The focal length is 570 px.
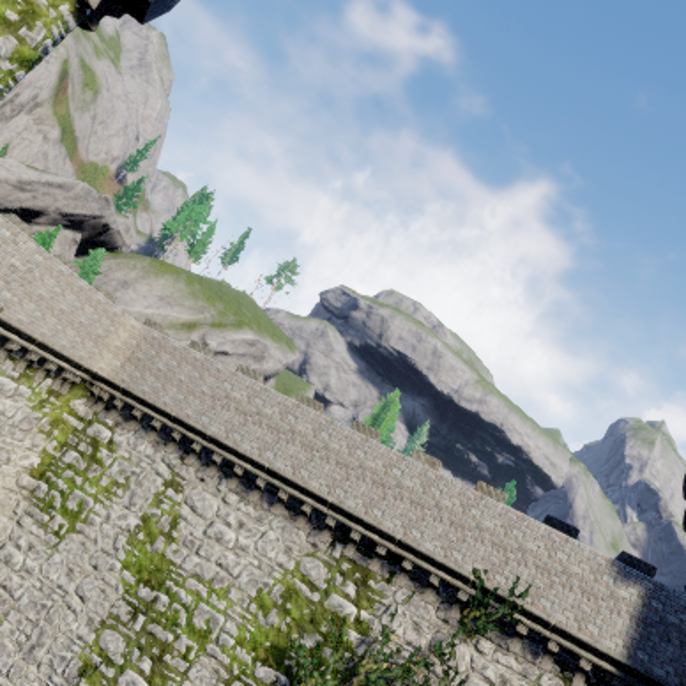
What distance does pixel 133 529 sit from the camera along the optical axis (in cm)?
2222

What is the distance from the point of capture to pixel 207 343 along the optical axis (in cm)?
6411

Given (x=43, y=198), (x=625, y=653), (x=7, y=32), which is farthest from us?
(x=43, y=198)

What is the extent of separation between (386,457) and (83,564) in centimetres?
1146

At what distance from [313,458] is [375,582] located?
4.63 meters

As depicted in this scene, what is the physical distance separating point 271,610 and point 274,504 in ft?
10.9

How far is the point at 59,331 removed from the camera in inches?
863

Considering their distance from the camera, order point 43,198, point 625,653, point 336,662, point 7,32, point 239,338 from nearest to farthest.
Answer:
point 7,32 < point 625,653 < point 336,662 < point 43,198 < point 239,338

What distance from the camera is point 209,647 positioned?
2012 centimetres

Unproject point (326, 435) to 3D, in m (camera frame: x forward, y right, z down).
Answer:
(21.46, -0.48, 3.33)

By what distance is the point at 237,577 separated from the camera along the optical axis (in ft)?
68.1

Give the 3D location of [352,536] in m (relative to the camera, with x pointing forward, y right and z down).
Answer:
(20.07, 0.47, 6.52)

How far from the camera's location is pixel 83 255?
6854 centimetres

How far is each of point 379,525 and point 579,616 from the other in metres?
6.79

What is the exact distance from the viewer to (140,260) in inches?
2627

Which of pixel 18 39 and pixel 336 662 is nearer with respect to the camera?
pixel 18 39

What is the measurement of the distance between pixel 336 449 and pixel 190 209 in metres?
66.5

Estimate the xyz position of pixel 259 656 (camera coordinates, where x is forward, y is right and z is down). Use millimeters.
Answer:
(19690, -2547, 10034)

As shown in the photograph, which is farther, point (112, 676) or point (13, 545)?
point (13, 545)

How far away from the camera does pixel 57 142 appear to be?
255 feet

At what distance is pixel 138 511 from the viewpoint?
2242 centimetres

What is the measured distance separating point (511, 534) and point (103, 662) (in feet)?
46.5
